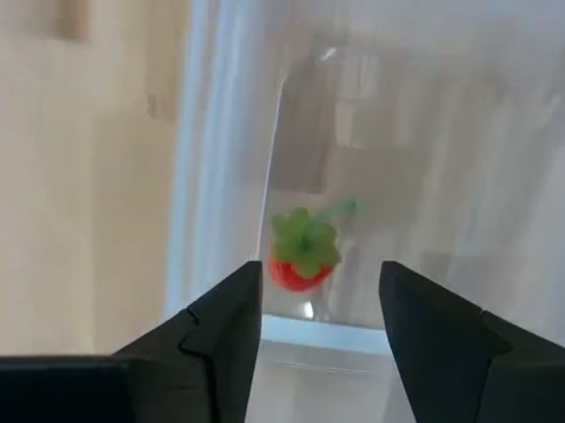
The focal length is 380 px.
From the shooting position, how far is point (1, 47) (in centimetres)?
12.8

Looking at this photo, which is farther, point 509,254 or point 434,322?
point 509,254

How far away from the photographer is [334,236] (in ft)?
0.48

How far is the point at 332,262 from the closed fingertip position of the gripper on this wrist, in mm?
41

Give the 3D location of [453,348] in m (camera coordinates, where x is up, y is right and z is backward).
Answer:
(-0.025, 0.031, -0.067)

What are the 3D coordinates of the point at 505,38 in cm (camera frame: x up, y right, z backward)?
(5.8, 7.5, -12.5)

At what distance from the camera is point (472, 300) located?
15.4 cm

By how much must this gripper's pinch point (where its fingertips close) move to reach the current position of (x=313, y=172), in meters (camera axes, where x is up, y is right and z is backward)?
(0.035, -0.002, -0.030)

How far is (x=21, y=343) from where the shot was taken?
161 millimetres

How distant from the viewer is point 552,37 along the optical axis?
4.92 inches

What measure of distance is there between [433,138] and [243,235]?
0.08m

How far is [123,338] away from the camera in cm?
16.1

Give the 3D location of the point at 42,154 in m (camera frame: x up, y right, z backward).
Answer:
(0.020, -0.085, -0.138)

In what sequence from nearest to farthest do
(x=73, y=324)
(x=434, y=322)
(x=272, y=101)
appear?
(x=434, y=322), (x=272, y=101), (x=73, y=324)

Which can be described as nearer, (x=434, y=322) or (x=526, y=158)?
(x=434, y=322)

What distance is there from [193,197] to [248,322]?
0.07 metres

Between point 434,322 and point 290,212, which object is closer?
point 434,322

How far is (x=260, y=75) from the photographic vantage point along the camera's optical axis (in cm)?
13.0

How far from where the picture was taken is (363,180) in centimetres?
14.0

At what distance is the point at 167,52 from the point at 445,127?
9.9cm

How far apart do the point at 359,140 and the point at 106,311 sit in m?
0.12

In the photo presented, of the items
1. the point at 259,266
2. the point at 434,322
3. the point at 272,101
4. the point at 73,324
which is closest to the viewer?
the point at 434,322

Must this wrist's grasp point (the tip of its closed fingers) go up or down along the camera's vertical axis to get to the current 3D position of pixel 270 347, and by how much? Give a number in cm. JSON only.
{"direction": "down", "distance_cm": 3.7}

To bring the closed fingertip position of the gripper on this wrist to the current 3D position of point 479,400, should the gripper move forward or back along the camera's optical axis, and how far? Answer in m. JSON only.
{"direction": "back", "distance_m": 0.050}

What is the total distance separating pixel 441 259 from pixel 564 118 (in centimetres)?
6.6

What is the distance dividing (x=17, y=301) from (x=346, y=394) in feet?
0.47

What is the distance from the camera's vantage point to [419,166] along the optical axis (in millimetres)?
138
